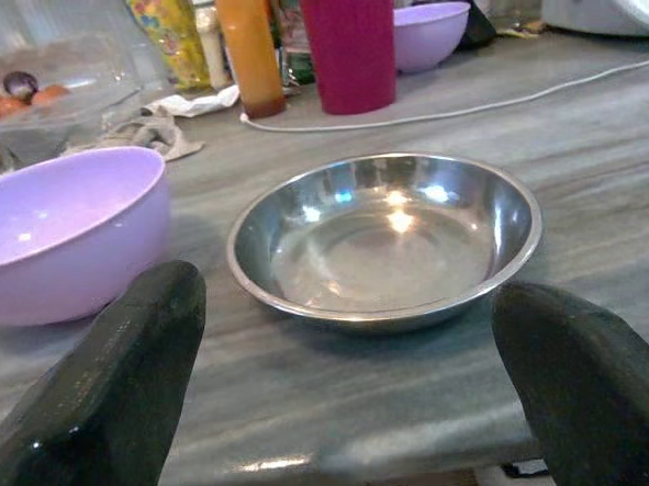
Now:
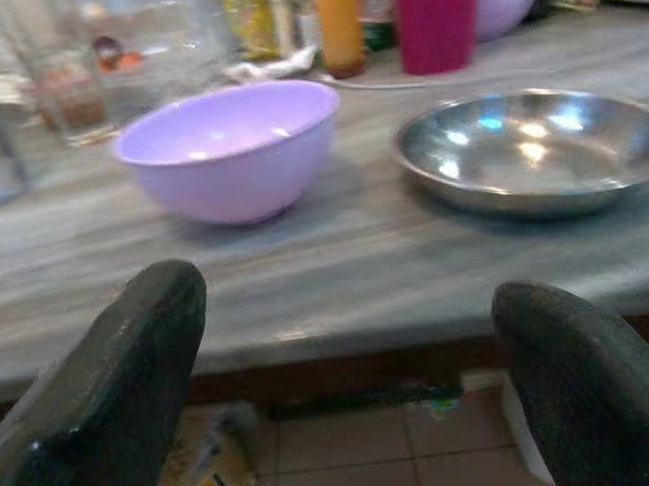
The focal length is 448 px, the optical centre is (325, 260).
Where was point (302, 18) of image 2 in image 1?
[226, 50]
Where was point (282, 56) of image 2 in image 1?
[214, 88]
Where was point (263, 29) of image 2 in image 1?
[192, 59]
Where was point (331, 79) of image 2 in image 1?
[246, 119]
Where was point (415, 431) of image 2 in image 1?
hidden
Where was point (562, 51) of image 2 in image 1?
[490, 87]
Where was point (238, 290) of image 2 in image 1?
hidden
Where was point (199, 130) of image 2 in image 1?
[39, 201]
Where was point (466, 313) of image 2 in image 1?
[238, 480]
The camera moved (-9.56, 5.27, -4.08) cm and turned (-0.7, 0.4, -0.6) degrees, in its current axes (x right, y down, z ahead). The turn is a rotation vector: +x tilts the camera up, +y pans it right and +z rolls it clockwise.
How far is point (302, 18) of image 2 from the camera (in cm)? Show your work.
Match in image 1: (226, 50)
Lens distortion: small
Without the rotation = (226, 50) rotated by (0.7, -0.4, 0.6) degrees = (224, 42)
Shift in x = 224 - 302 = -78 px
Pixels from centre = 224 - 325 = -101 px
Depth = (focal length × move right - pixels from centre × move ahead) / shift = (448 × (-9.56) - (-101) × (-4.08)) / (-78) = (-4282.88 - 412.08) / (-78) = -4694.96 / (-78) = 60.2 cm
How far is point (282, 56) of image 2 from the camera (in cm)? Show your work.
Match in image 1: (214, 88)
Lens distortion: small
Without the rotation = (214, 88) rotated by (0.7, -0.4, 0.6) degrees = (212, 80)
Shift in x = 212 - 282 = -70 px
Pixels from centre = 212 - 325 = -113 px
Depth = (focal length × move right - pixels from centre × move ahead) / shift = (448 × (-9.56) - (-113) × (-4.08)) / (-70) = (-4282.88 - 461.04) / (-70) = -4743.92 / (-70) = 67.8 cm
